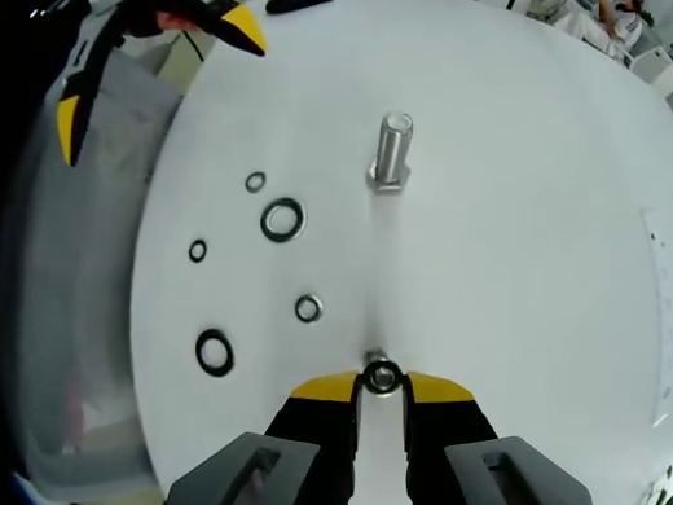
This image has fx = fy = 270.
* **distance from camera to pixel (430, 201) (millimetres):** 199
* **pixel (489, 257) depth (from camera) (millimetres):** 184
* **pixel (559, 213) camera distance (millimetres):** 188
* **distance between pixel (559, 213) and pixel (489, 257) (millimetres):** 96
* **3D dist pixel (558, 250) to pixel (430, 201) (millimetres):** 125
